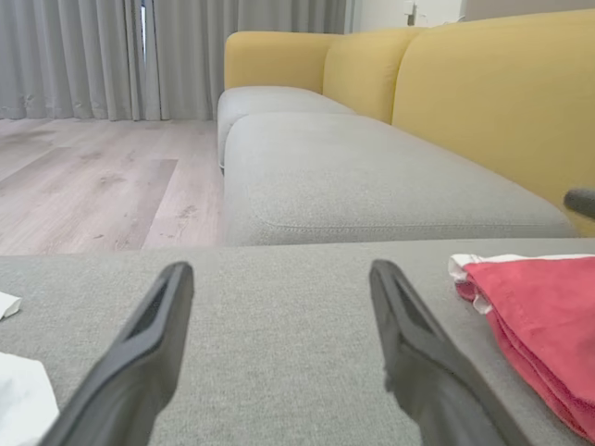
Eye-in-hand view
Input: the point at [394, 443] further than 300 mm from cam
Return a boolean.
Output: false
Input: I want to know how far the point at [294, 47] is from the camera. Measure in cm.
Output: Depth: 276.9 cm.
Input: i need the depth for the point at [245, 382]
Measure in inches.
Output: The point at [245, 382] sits about 10.7 in away.
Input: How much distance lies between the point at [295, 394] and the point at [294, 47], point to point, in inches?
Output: I'd say 108.7 in.
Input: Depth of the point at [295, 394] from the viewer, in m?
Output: Approximately 0.263 m.
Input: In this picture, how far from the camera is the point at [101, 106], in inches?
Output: Maybe 139.4 in.
